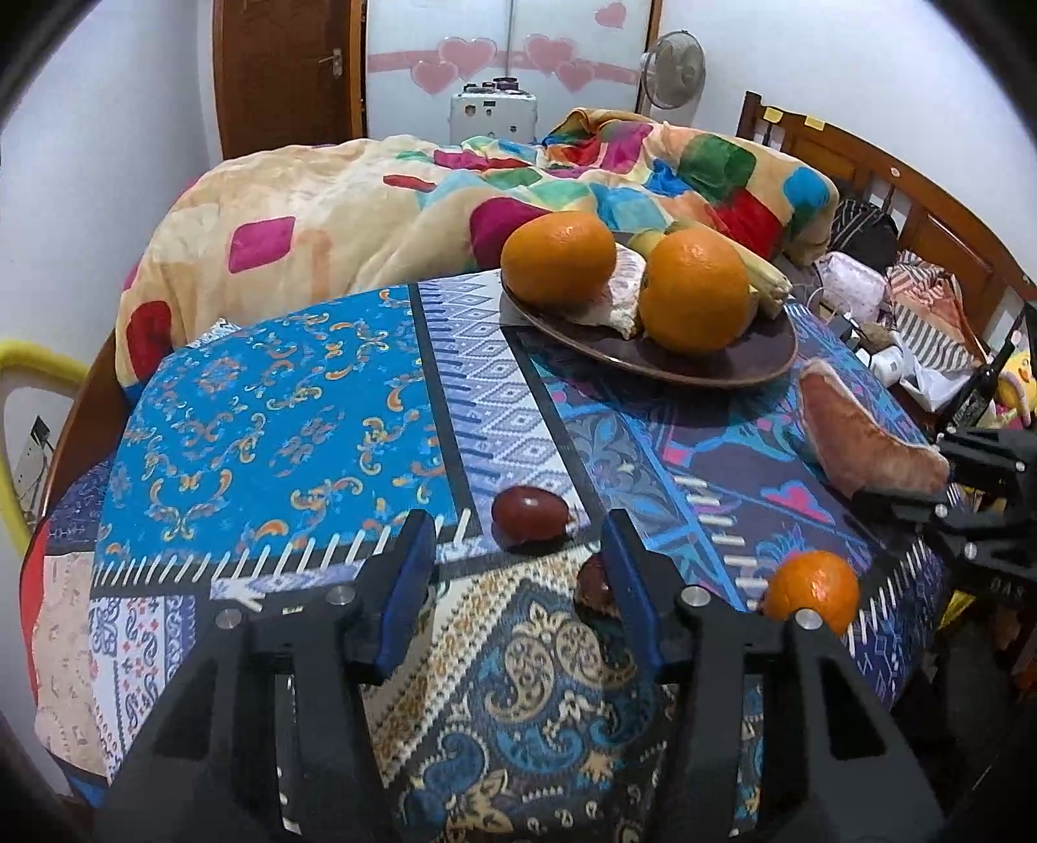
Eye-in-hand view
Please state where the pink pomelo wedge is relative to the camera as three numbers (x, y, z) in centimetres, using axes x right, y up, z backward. (15.9, -0.8, -13.4)
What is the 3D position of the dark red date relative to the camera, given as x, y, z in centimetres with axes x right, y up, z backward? (0.3, -3.1, -12.9)
